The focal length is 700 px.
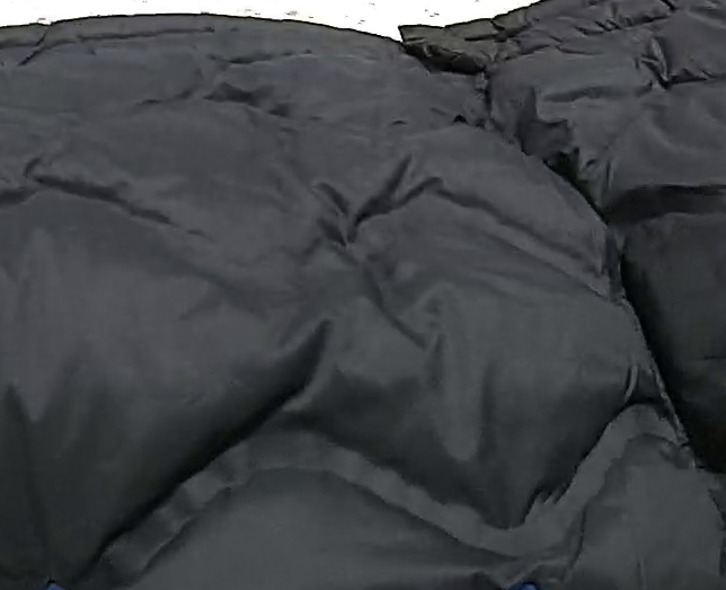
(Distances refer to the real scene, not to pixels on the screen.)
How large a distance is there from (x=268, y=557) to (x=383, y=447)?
2.6cm

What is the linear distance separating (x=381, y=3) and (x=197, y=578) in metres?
0.473

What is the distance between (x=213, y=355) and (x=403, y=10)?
1.451ft

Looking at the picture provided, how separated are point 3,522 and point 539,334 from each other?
0.102 meters

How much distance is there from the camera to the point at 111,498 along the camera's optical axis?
9.6 cm

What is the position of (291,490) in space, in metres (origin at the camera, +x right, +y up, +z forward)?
(-0.011, -0.030, 0.104)

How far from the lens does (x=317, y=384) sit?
4.41 inches

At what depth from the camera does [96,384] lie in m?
0.100

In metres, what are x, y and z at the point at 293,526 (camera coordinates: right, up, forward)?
(-0.010, -0.035, 0.100)

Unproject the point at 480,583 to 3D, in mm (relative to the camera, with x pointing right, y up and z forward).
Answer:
(20, -45, 102)

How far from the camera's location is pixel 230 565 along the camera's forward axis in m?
0.096

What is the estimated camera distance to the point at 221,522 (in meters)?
0.099

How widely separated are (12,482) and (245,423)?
0.125ft

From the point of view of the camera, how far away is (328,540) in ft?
0.329

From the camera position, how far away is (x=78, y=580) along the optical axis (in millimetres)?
95

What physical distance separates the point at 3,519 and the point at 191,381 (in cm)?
3.7

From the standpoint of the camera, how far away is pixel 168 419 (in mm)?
101

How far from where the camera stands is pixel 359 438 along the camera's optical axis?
11.1 centimetres
